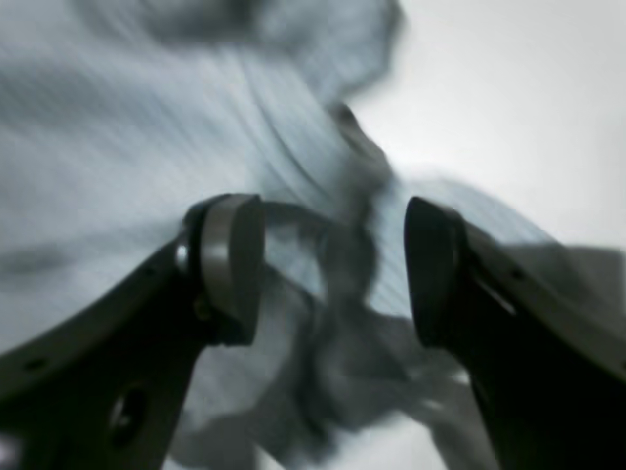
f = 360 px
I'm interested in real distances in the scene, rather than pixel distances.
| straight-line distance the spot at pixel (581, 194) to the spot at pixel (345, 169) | 10 cm. |
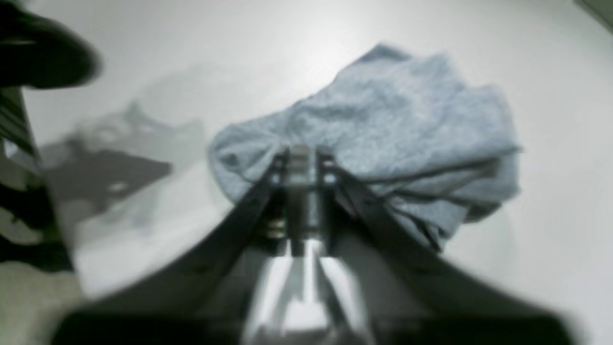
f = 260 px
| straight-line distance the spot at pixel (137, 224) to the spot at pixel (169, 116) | 14 cm. |
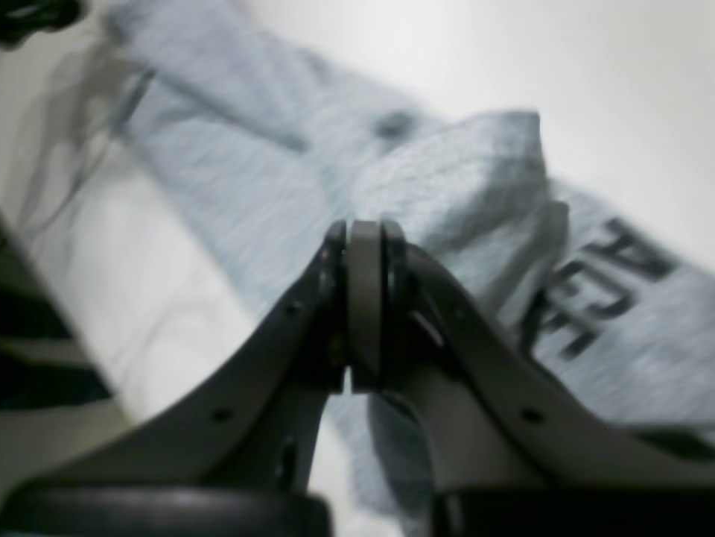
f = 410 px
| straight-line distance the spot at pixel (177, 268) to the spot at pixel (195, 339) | 6 cm. |
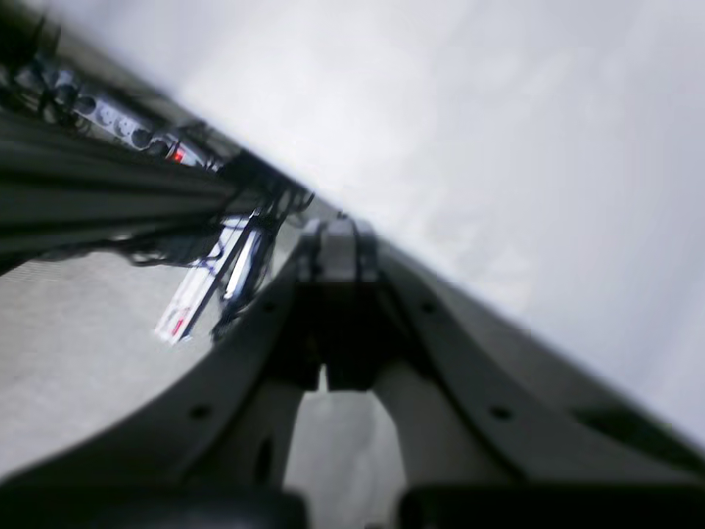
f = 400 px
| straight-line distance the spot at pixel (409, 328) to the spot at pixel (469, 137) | 19 cm. |
